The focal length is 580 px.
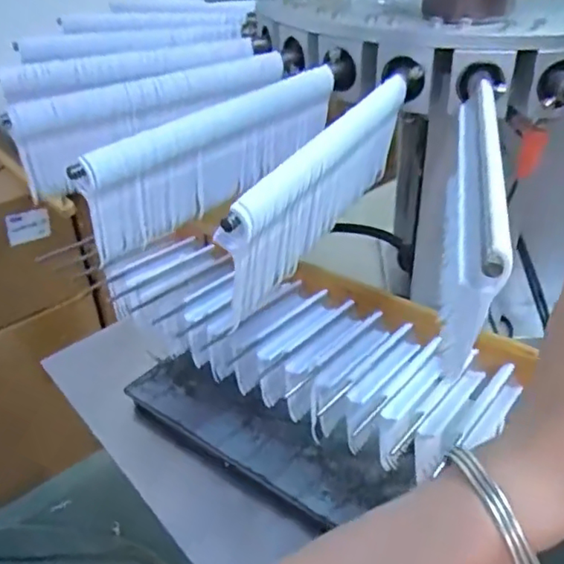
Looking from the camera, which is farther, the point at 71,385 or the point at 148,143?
the point at 71,385

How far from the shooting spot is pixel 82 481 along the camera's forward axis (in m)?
1.57

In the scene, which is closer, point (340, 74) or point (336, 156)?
point (336, 156)

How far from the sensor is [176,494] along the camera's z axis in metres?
0.53

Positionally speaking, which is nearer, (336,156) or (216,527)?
(336,156)

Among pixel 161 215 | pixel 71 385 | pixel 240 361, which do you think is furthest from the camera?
pixel 71 385

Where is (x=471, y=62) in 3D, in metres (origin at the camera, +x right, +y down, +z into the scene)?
(0.127, -0.147, 0.391)

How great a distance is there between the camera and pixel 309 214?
1.062ft

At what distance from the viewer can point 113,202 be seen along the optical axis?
330mm

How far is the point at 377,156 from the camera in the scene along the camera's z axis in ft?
1.35

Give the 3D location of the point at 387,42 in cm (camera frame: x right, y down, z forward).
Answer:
(7.4, -16.9, 41.2)

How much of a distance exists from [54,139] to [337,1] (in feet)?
0.79

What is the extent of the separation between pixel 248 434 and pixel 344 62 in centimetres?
32.3

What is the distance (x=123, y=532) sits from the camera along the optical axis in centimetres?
157.1

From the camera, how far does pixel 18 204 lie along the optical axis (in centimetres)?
133.0

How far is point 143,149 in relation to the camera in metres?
0.32

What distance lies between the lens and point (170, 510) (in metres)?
0.51

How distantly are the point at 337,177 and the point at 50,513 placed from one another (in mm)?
1485

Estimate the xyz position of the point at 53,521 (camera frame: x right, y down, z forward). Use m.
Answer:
(-0.598, 0.629, 1.530)

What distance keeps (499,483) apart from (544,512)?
0.058ft

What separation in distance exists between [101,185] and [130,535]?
149.1 cm

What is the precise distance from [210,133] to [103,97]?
0.10 meters

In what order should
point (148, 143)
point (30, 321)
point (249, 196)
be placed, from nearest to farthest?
point (249, 196), point (148, 143), point (30, 321)
